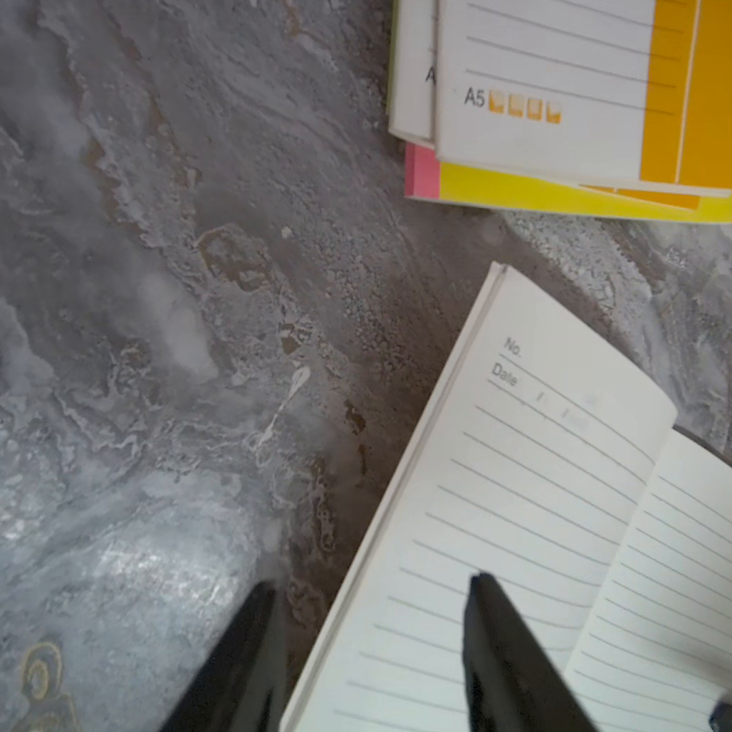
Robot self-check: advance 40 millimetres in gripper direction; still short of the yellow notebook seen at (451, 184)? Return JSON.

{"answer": true}

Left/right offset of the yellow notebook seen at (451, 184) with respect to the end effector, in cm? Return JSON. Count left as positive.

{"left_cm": -2.3}

